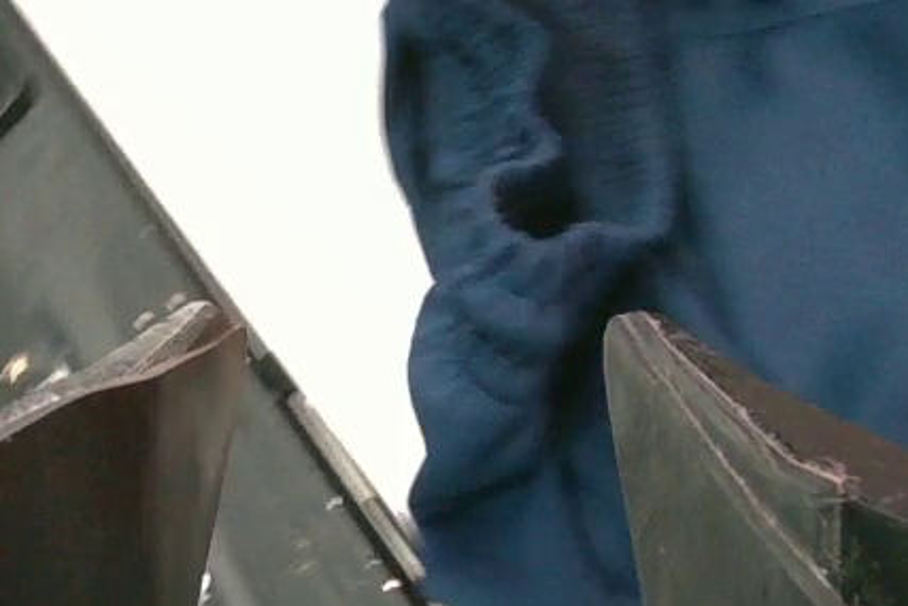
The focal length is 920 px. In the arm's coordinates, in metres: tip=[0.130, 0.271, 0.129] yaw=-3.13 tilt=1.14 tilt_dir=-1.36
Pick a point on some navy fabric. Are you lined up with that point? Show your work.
Navy fabric: pixel (817, 137)
Spot straight below the gripper: (602, 371)
Error right in the image ~ 0.062 m
Error up in the image ~ 0.060 m
Image right, in the arm's axes = (cos(yaw), sin(yaw)) = (cos(-3.13), sin(-3.13)) = (-1.000, -0.012)
Image up, in the arm's axes = (-sin(yaw), cos(yaw)) = (0.012, -1.000)
Move = error right * image right + error up * image up = 0.062 * (-1.000, -0.012) + 0.060 * (0.012, -1.000) = (-0.061, -0.061) m
New position = tip + move = (0.130, 0.271) + (-0.061, -0.061) = (0.069, 0.210) m
Distance to move = sqrt((-0.061)**2 + (-0.061)**2) = 0.086 m
Lined up (within 0.02 m)? 0.086 >= 0.02, so no
